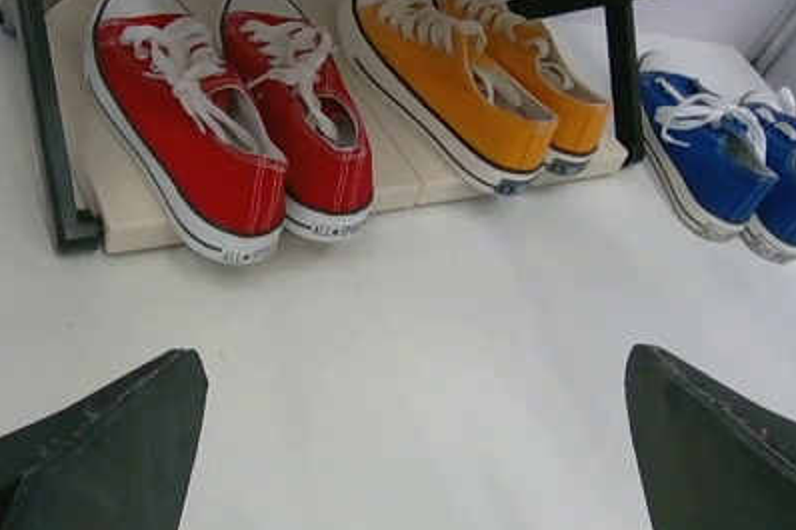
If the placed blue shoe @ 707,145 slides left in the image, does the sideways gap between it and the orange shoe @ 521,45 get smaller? yes
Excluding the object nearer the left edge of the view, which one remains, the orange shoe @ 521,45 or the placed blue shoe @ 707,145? the placed blue shoe
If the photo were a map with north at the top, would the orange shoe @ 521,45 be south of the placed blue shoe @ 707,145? no
